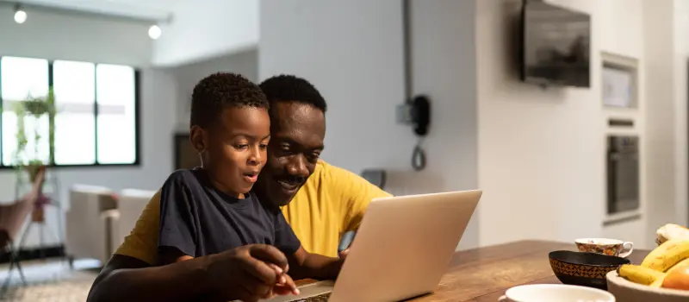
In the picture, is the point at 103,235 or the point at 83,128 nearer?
the point at 103,235

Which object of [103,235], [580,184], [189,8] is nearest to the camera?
[580,184]

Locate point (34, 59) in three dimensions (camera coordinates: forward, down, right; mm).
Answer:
(7023, -1042, -3560)

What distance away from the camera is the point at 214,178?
1.08 meters

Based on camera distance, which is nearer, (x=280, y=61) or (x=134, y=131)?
(x=280, y=61)

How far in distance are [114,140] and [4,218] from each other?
10.8 ft

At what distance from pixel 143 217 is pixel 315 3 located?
2.92 meters

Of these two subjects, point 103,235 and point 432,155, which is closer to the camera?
point 432,155

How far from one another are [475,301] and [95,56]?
7.25 m

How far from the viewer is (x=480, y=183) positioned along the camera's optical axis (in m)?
3.14

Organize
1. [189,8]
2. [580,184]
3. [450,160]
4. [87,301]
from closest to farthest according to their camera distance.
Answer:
1. [87,301]
2. [450,160]
3. [580,184]
4. [189,8]

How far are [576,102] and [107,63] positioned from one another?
5800 mm

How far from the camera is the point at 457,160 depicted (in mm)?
3217

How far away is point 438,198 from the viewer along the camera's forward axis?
1.03m

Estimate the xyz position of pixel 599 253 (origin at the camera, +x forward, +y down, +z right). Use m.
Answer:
(1.34, 0.22, 0.56)

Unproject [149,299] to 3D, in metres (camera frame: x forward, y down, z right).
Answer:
(0.97, 0.24, -0.31)

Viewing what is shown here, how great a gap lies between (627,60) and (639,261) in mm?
3404

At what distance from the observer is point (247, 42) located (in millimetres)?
5984

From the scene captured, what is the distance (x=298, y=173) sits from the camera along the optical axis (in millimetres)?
1242

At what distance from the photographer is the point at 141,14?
24.4ft

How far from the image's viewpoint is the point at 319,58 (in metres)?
3.87

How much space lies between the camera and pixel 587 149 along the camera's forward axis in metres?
4.02

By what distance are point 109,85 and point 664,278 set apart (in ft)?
24.9
